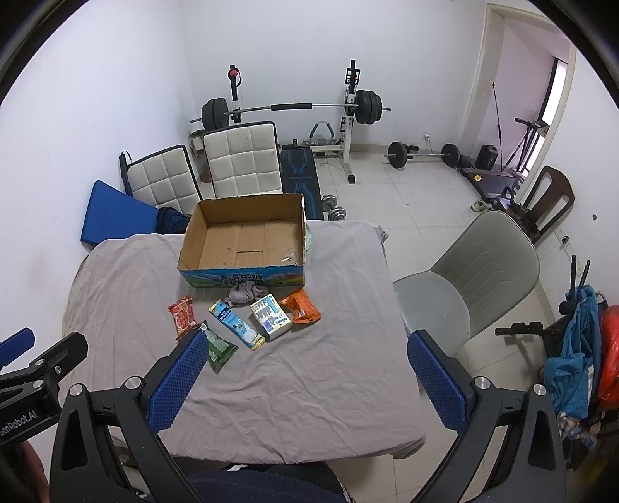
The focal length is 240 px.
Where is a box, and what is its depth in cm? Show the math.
Position in the image: (248, 236)
Opposite edges: (183, 240), (305, 240)
Apparent size = 305 - 183 = 122 px
Physical size ≈ 36.1 cm
Distance = focal length × physical size / apparent size = 240 × 36.1 / 122 = 71.0 cm
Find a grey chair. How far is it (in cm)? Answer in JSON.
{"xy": [476, 279], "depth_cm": 81.5}
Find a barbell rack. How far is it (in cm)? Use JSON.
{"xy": [292, 107], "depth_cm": 165.2}
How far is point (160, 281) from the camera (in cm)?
63.8
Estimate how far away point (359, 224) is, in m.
0.771
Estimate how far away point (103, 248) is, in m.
0.691
